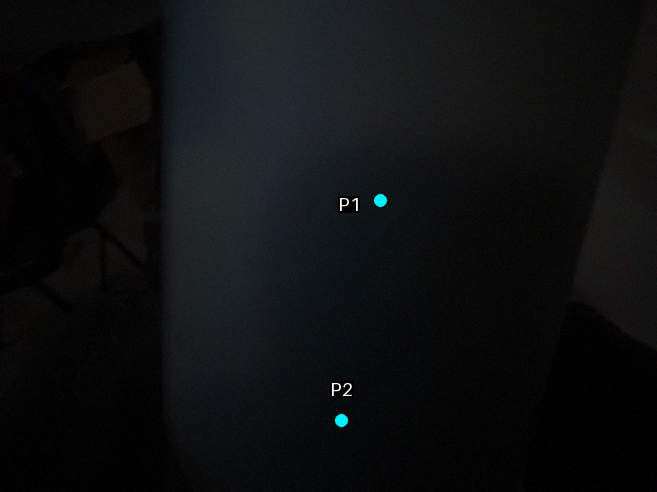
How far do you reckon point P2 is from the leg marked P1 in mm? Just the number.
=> 20
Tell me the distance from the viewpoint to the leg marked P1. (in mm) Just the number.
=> 55
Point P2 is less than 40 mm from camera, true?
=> no
